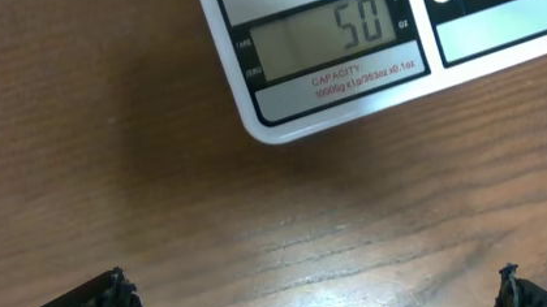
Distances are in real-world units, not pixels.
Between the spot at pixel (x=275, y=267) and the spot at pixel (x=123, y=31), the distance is 4.3 in.
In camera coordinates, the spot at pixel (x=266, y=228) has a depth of 6.6 in.
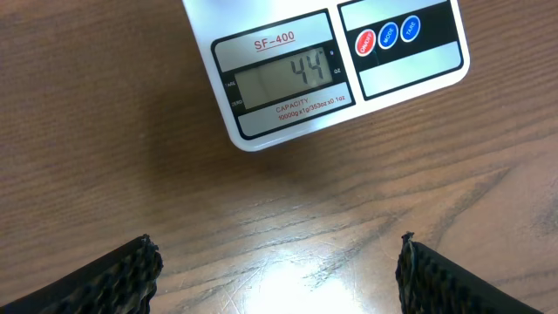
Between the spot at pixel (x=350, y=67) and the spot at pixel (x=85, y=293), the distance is 5.9 in.
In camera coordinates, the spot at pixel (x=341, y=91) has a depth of 6.3 in.
